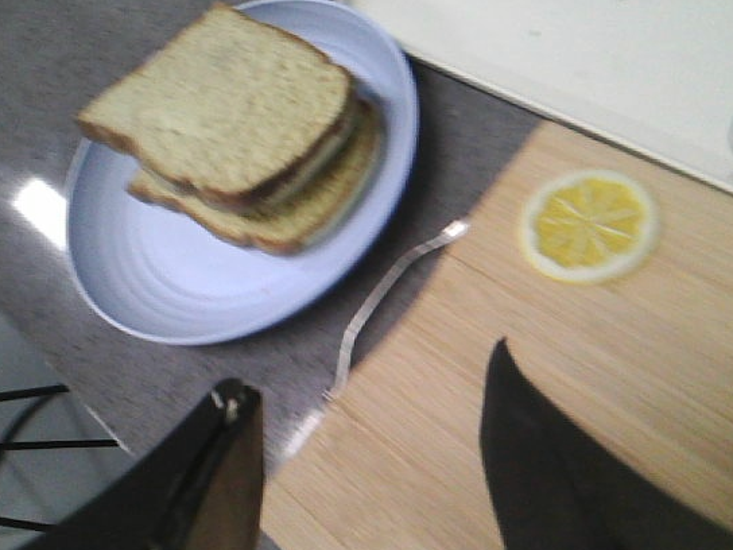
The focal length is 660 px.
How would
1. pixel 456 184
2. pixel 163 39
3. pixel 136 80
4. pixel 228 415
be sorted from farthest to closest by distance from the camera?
pixel 163 39
pixel 136 80
pixel 456 184
pixel 228 415

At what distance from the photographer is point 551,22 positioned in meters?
0.359

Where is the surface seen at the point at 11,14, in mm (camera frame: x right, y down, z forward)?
(-298, -219, 546)

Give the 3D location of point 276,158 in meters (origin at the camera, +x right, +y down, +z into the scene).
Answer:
(-0.044, -0.058, 0.326)

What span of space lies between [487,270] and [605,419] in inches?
3.21

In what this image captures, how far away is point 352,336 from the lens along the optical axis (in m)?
0.343

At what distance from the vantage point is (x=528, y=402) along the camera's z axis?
0.099 m

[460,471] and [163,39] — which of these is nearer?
[460,471]

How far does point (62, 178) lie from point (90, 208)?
0.207 ft

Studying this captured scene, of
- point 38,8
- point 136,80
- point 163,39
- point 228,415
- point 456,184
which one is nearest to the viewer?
point 228,415

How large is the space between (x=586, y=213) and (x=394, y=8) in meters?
0.188

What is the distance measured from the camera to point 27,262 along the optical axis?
1.448ft

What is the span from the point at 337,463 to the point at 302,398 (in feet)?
0.151

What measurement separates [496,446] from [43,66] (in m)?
0.523

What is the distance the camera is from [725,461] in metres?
0.257

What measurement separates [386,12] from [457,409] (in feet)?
0.809

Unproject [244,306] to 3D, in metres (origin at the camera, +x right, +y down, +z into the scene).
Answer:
(-0.067, 0.017, 0.363)

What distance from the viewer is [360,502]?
29.8 cm

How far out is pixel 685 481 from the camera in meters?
0.259

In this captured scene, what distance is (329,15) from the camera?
386 millimetres

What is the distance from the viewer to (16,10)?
1.792 feet

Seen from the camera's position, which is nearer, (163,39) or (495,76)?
(495,76)

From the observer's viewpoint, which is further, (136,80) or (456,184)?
(136,80)
